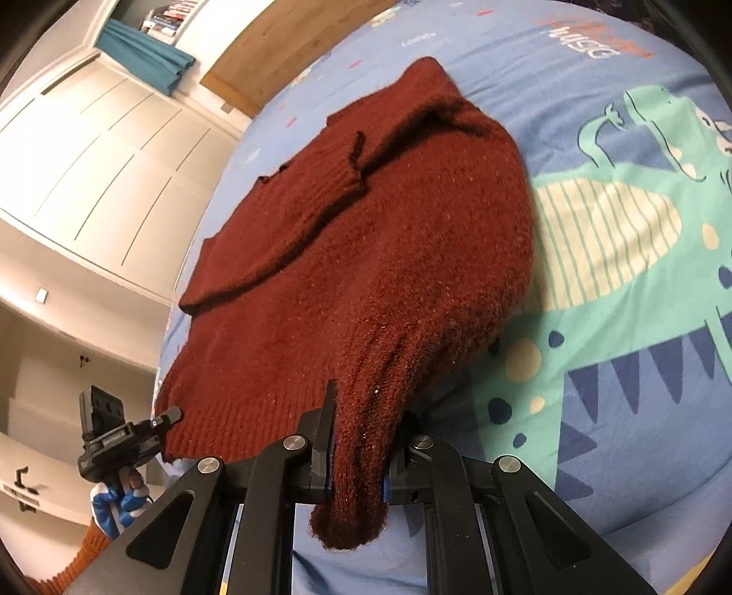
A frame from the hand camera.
**Question:** What's the depth of the point at x=379, y=549 in this frame?
**Answer:** 13.4 centimeters, roughly.

**Question:** Give the depth of the point at x=569, y=289 relative to the camera.
**Answer:** Roughly 11.1 centimeters.

**Question:** Camera distance of the point at x=423, y=458?
**Answer:** Looks like 7.3 centimeters.

**Question:** Please verify whether the lens is less than 70 centimeters from the point at x=186, y=205. (yes/no)
**Answer:** No

**Question:** Which is the more distant of the point at x=277, y=381 and the point at x=526, y=237?
**Answer:** The point at x=277, y=381 is farther.

**Question:** What is the distance between the point at x=277, y=381 and the point at x=423, y=458, measured point to point?
**Answer:** The distance is about 16.9 centimeters.

**Question:** I'd like the distance from the camera to the point at x=397, y=126.
**Answer:** About 19.8 centimeters from the camera.

